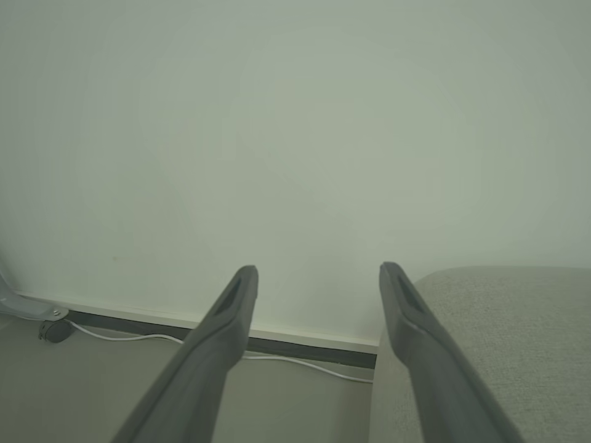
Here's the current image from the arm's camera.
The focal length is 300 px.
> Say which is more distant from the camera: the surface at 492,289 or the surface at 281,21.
surface at 281,21
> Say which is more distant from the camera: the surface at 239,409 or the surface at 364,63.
surface at 239,409
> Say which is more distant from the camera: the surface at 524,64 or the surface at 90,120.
surface at 90,120
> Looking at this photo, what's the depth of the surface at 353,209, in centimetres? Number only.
46.8
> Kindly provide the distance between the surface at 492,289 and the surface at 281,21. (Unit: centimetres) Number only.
38.4
